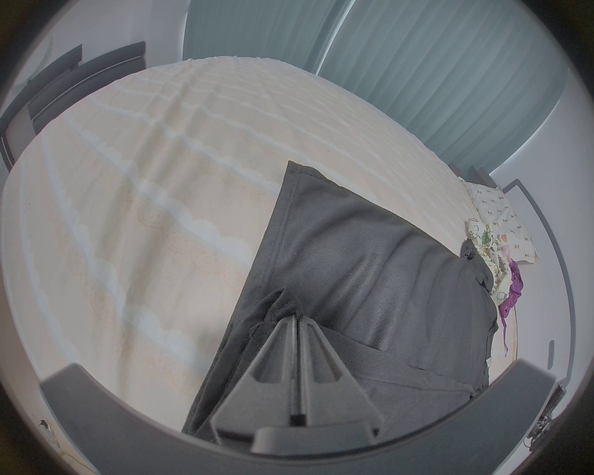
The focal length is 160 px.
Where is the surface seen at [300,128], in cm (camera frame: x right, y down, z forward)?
(0.7, -18.4, 23.9)

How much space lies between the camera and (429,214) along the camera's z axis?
0.27 metres

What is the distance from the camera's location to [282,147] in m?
0.20

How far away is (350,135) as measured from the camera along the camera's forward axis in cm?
29.9

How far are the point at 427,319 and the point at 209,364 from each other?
0.21 meters

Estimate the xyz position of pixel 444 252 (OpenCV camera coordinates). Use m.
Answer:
(0.259, 0.025, 0.218)

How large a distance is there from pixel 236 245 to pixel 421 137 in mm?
1661

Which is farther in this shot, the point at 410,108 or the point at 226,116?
the point at 410,108

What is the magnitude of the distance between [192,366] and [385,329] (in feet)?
0.48

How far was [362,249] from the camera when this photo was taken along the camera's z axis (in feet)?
0.48

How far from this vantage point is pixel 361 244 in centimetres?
14.9

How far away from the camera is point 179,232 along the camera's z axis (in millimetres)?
106

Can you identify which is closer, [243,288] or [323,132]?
[243,288]

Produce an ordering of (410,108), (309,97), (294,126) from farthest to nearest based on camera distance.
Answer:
(410,108)
(309,97)
(294,126)

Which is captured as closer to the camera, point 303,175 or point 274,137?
point 303,175

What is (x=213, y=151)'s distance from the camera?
0.502 ft

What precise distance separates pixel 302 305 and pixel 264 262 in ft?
0.13

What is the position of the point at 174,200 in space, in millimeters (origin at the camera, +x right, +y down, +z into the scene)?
(-103, -32, 114)

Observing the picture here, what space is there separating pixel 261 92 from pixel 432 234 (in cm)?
46.0

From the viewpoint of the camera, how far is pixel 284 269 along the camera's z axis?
0.378 ft

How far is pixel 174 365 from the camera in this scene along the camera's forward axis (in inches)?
2.64

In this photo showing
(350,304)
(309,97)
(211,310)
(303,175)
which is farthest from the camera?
(309,97)

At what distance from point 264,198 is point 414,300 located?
0.19m
